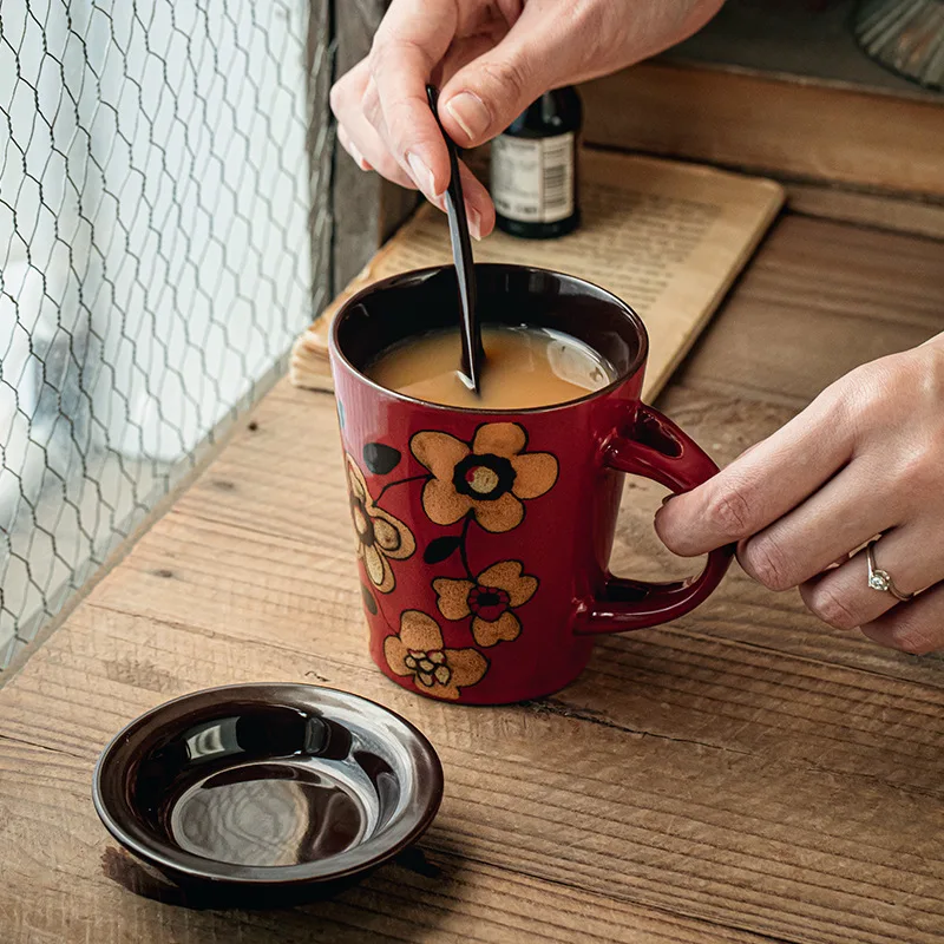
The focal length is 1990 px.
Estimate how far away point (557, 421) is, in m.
0.54
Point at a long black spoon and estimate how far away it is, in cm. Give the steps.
Pixel: (461, 260)
Edges: (431, 85), (478, 392)
Size in the image = √((478 - 431)² + (392 - 85)²) = 311 px
Real size ≈ 9.2 cm
Distance from the camera = focal length · real size / size in the image = 1990 · 9.2 / 311 = 58.9 cm
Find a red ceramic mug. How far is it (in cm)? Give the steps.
Pixel: (500, 495)
Edges: (483, 264), (518, 700)
Size in the image = √((518 - 483)² + (700 - 264)²) = 437 px
Real size ≈ 12.5 cm
Distance from the camera = focal length · real size / size in the image = 1990 · 12.5 / 437 = 56.9 cm
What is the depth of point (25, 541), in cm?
78.0
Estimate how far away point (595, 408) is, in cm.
54.5
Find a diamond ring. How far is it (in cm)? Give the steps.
Pixel: (882, 576)
Edges: (865, 549), (903, 601)
Size in the image = √((903 - 865)² + (601 - 549)²) = 64 px
Real size ≈ 1.8 cm
Distance from the camera = focal length · real size / size in the image = 1990 · 1.8 / 64 = 56.0 cm
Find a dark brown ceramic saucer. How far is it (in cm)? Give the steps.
Pixel: (268, 786)
Edges: (93, 791), (440, 781)
Size in the image = √((440 - 93)² + (791 - 781)²) = 347 px
Real size ≈ 9.5 cm
Distance from the camera = focal length · real size / size in the image = 1990 · 9.5 / 347 = 54.5 cm
